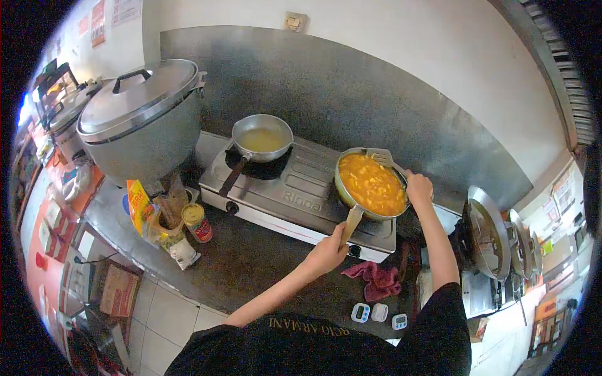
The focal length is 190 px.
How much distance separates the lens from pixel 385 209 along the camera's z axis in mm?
564

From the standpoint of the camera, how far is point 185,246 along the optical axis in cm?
46.5

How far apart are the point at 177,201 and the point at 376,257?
68.4 cm

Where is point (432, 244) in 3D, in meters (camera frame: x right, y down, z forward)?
(0.300, 0.132, 0.368)

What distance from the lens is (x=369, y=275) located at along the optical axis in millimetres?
607

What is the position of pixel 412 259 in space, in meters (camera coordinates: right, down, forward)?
(0.429, 0.280, 0.648)

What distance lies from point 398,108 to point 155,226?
3.368 feet

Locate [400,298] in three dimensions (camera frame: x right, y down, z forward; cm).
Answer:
(36.0, 41.4, 57.5)

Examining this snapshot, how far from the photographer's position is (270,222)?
596mm

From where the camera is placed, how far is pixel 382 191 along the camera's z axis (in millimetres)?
607

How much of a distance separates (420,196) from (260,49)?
0.81 metres

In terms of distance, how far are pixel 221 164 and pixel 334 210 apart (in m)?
0.42

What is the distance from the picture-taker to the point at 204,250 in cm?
52.8

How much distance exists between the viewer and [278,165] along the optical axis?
0.65 metres

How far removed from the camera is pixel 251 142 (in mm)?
655

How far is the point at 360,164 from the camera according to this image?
664mm
